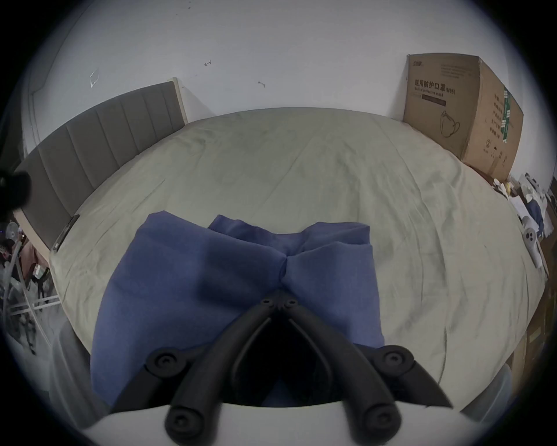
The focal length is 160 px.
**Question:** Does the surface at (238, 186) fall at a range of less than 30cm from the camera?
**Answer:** yes

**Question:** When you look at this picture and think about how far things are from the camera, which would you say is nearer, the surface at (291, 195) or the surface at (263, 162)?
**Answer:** surface at (291, 195)

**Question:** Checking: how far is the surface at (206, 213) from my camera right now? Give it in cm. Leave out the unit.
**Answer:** 19.4

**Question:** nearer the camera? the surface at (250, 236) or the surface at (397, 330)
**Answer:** surface at (397, 330)

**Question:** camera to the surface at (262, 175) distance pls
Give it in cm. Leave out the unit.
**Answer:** 24.3

